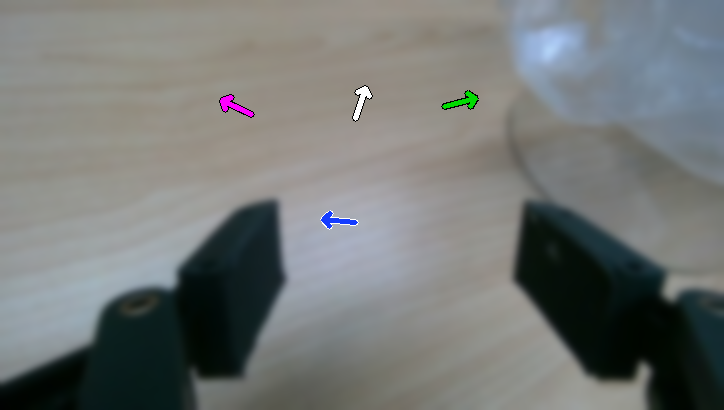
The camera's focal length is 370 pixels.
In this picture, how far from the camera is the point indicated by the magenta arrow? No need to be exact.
It's roughly 7 inches from the lens.

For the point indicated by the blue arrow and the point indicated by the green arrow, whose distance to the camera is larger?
The more distant is the point indicated by the green arrow.

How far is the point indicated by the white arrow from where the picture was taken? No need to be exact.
Close to 8 inches.

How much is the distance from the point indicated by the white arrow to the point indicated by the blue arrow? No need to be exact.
The distance is about 4 inches.

